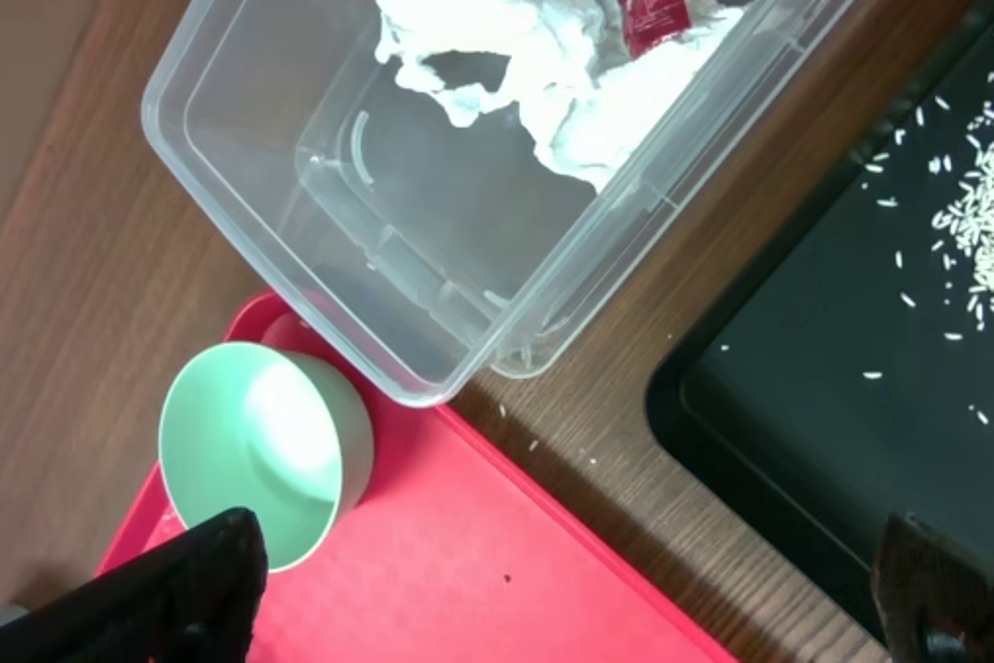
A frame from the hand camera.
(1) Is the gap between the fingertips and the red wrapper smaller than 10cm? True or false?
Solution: false
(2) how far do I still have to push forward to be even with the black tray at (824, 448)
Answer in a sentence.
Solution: The along-axis distance from the fingertips to the black tray works out to 15.8cm.
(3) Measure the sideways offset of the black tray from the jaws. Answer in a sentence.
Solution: Lining my fingers up with the black tray takes a sideways move of 11.2cm to the right.
